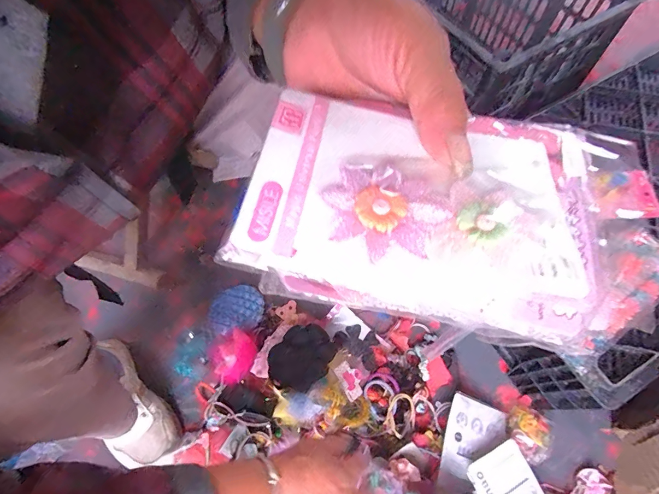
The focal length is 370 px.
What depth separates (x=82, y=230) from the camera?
21.8cm

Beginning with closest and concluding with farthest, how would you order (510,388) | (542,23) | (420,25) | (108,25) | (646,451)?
(420,25) < (108,25) < (646,451) < (510,388) < (542,23)

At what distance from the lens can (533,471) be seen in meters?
0.528

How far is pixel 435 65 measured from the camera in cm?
15.7

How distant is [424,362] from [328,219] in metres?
0.500

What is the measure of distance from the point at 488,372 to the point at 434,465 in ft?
0.609

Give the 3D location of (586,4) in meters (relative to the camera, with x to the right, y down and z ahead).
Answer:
(0.470, -0.444, 0.669)

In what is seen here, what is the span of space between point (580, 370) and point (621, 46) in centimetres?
99.9

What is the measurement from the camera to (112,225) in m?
0.238

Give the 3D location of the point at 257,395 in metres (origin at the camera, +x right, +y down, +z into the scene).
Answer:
(-0.109, 0.223, 0.550)

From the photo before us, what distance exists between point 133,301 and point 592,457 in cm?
79.8

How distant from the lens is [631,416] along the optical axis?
1.817ft

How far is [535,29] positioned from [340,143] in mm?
949

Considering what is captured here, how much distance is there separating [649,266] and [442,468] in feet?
1.257

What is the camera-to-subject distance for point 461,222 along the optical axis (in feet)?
0.438

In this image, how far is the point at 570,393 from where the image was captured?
47.3 cm

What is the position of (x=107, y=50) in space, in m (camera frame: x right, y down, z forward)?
(-0.115, -0.102, 0.190)

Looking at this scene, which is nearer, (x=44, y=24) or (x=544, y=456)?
(x=44, y=24)

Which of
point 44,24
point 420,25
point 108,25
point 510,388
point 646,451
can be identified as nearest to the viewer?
point 44,24

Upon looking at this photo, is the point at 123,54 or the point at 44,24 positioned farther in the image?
the point at 123,54

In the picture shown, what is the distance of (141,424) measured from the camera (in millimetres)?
533

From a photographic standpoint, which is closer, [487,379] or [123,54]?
[123,54]

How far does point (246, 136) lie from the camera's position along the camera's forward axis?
36.6 cm
